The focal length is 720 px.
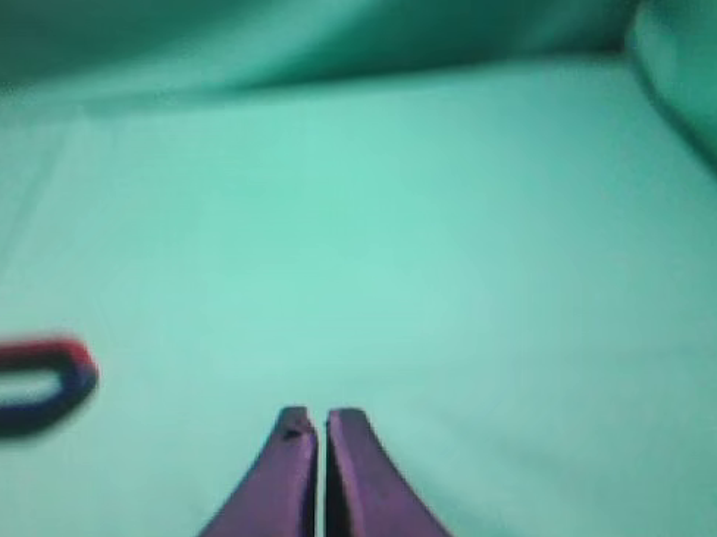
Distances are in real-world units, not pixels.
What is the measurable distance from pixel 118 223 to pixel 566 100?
18.01 inches

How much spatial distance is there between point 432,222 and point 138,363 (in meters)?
0.261

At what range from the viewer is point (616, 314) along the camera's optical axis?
501mm

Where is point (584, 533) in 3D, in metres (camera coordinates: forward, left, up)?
(0.382, -0.115, -0.135)

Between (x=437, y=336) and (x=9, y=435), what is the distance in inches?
11.54

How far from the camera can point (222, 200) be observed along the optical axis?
671 millimetres

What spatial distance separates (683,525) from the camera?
0.381m

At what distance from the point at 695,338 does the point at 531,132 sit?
286 millimetres

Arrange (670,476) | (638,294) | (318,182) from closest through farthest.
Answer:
(670,476)
(638,294)
(318,182)

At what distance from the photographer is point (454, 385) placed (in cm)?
46.7

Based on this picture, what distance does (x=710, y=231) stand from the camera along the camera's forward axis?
556 mm

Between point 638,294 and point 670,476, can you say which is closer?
point 670,476

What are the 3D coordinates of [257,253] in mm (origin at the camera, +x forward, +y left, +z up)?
(601, 85, 13)

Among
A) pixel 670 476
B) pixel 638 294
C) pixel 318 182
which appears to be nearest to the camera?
pixel 670 476

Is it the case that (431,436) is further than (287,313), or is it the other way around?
(287,313)

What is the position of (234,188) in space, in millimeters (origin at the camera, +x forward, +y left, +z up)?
(684, 119, 77)

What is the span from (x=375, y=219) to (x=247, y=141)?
0.211 m

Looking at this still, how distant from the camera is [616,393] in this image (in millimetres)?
449

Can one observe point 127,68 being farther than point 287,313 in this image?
Yes

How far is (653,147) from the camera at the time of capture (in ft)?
2.139

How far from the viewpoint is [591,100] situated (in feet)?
2.395

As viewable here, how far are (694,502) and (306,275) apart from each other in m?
0.304

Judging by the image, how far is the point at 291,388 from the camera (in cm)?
48.0
